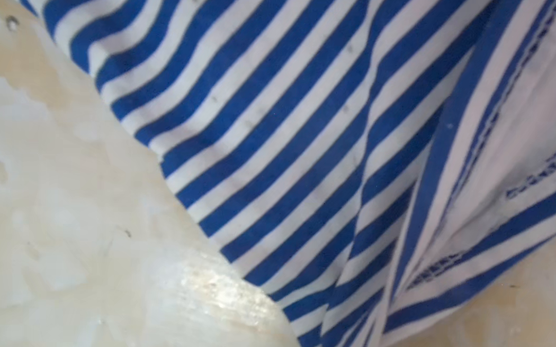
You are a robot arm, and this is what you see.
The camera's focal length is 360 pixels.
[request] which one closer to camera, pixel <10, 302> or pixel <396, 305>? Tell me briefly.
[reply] Going with pixel <396, 305>.
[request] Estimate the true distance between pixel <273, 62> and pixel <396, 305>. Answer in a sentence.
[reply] The distance is about 7.0 cm.
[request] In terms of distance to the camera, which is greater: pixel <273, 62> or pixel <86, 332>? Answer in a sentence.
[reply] Pixel <86, 332> is more distant.
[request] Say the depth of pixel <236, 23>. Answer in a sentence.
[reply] Pixel <236, 23> sits about 9.6 cm away.
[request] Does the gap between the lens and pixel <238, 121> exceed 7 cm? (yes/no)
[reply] Yes.
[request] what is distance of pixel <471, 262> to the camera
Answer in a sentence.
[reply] It's 8.9 cm away.
